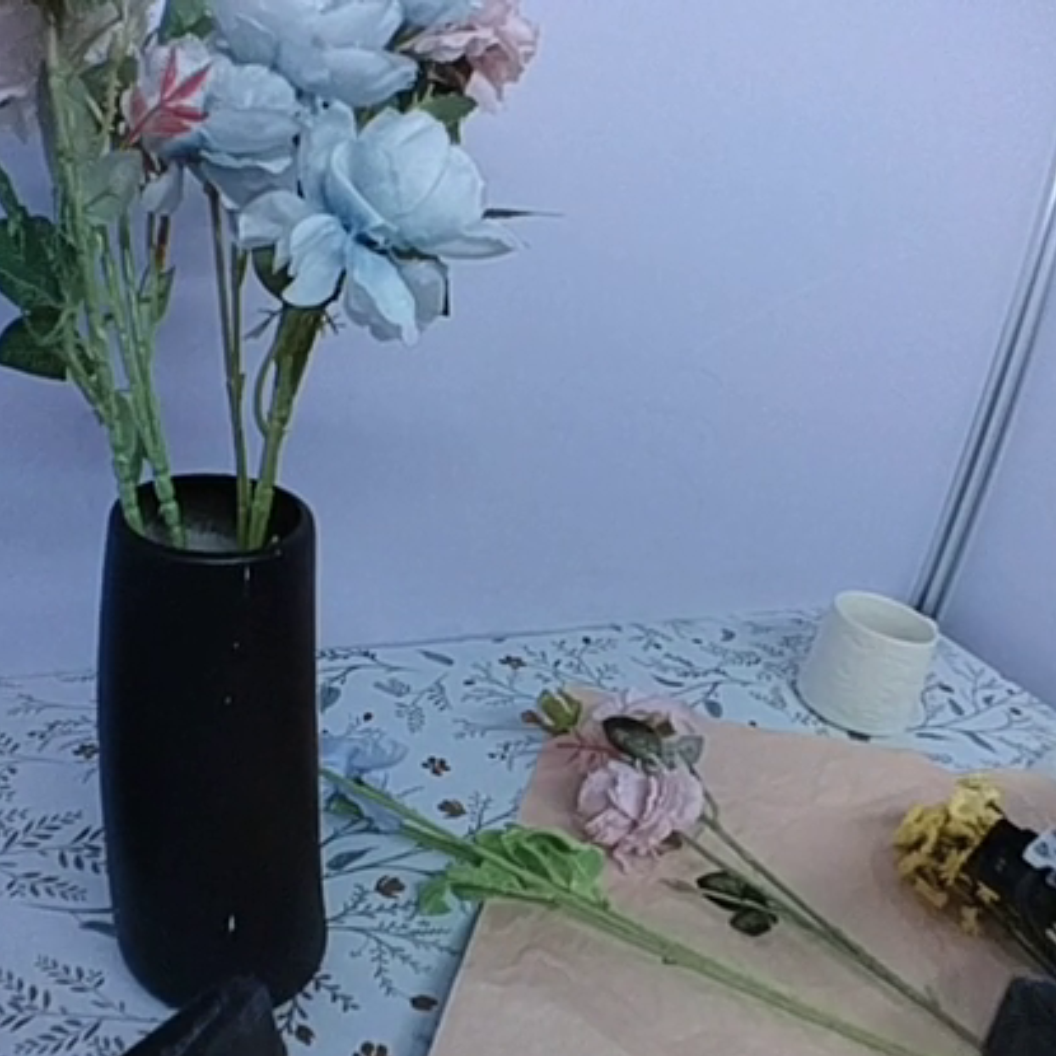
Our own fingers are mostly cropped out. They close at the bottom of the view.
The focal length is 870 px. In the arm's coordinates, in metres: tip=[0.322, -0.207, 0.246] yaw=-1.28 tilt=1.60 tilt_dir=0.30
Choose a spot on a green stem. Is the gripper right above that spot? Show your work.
Green stem: pixel (759, 871)
Going straight down, the gripper lands: below the image
Error right in the image: about 0.130 m
Error up in the image: about 0.313 m
Image right, in the arm's axes = (cos(yaw), sin(yaw)) = (cos(-1.28), sin(-1.28)) = (0.287, -0.958)
Image up, in the arm's axes = (-sin(yaw), cos(yaw)) = (0.958, 0.287)
Move = error right * image right + error up * image up = 0.130 * (0.287, -0.958) + 0.313 * (0.958, 0.287) = (0.337, -0.035) m
Goal = tip + move = (0.322, -0.207) + (0.337, -0.035) = (0.659, -0.242) m
Length of the move = sqrt(0.337^2 + (-0.035)^2) = 0.339 m
Lined up (within 0.02 m)? 0.339 >= 0.02, so no
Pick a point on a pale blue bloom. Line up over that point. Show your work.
Pale blue bloom: pixel (388, 204)
Going straight down, the gripper lands: below the image
Error right in the image: about -0.090 m
Error up in the image: about 0.174 m
Image right, in the arm's axes = (cos(yaw), sin(yaw)) = (cos(-1.28), sin(-1.28)) = (0.287, -0.958)
Image up, in the arm's axes = (-sin(yaw), cos(yaw)) = (0.958, 0.287)
Move = error right * image right + error up * image up = -0.090 * (0.287, -0.958) + 0.174 * (0.958, 0.287) = (0.141, 0.136) m
Goal = tip + move = (0.322, -0.207) + (0.141, 0.136) = (0.463, -0.071) m
Length of the move = sqrt(0.141^2 + 0.136^2) = 0.196 m
Already lined up (within 0.02 m)? 0.196 >= 0.02, so no
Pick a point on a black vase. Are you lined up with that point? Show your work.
Black vase: pixel (207, 673)
Going straight down, the gripper lands: below the image
Error right in the image: about -0.120 m
Error up in the image: about 0.151 m
Image right, in the arm's axes = (cos(yaw), sin(yaw)) = (cos(-1.28), sin(-1.28)) = (0.287, -0.958)
Image up, in the arm's axes = (-sin(yaw), cos(yaw)) = (0.958, 0.287)
Move = error right * image right + error up * image up = -0.120 * (0.287, -0.958) + 0.151 * (0.958, 0.287) = (0.110, 0.158) m
Goal = tip + move = (0.322, -0.207) + (0.110, 0.158) = (0.432, -0.049) m
Length of the move = sqrt(0.110^2 + 0.158^2) = 0.193 m
Lined up (within 0.02 m)? 0.193 >= 0.02, so no
